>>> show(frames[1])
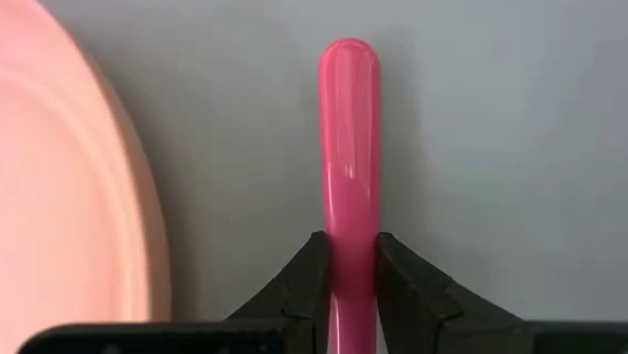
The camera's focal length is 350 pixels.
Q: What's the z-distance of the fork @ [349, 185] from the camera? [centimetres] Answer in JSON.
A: {"result_cm": 10.2}
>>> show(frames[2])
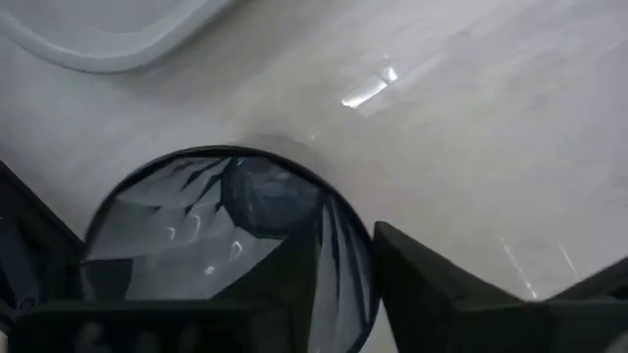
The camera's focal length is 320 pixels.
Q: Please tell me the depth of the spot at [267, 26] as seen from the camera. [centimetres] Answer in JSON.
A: {"result_cm": 19.0}
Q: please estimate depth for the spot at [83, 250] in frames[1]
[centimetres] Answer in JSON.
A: {"result_cm": 14.8}
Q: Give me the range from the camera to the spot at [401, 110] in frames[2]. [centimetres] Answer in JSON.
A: {"result_cm": 20.8}
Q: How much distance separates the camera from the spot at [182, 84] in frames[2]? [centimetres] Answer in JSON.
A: {"result_cm": 19.8}
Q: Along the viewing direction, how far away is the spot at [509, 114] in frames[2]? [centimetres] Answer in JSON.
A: {"result_cm": 21.1}
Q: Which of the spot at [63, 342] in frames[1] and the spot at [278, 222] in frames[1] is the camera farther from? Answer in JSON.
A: {"result": "spot at [278, 222] in frames[1]"}
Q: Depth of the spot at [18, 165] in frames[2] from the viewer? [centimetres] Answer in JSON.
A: {"result_cm": 21.1}
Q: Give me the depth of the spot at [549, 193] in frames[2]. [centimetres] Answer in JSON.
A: {"result_cm": 22.9}
